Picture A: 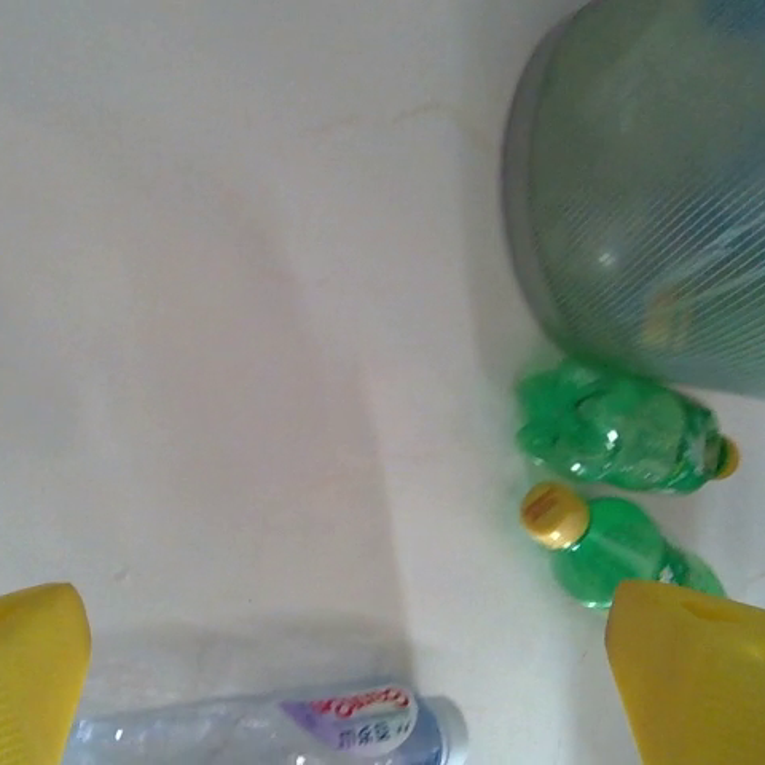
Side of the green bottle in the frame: right.
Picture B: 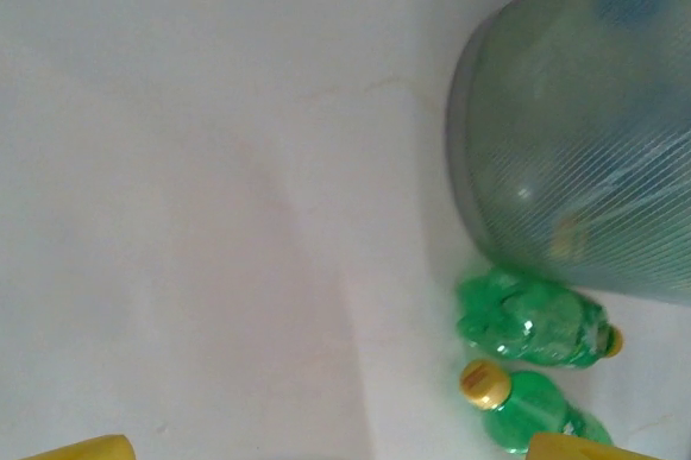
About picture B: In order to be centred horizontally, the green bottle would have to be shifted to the left.
